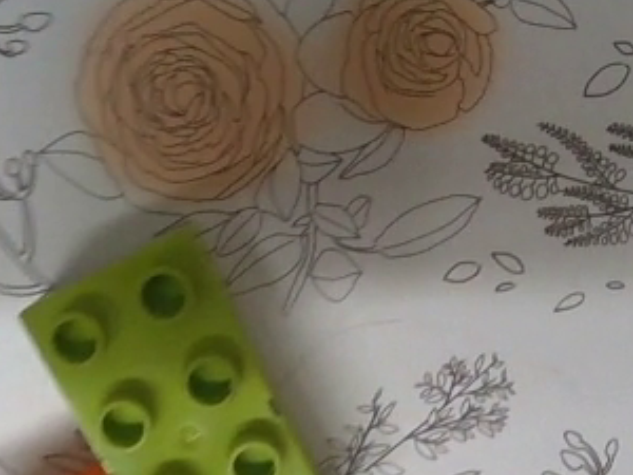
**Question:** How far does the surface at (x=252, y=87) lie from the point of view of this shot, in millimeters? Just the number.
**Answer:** 149

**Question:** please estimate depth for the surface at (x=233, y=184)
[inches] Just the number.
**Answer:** 5.9

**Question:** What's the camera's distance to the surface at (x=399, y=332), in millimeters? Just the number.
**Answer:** 156

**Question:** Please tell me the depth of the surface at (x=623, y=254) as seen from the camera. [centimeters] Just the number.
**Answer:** 15.9

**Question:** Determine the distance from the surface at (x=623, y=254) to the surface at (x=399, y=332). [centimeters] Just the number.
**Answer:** 4.4

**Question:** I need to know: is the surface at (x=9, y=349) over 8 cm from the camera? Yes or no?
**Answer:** Yes

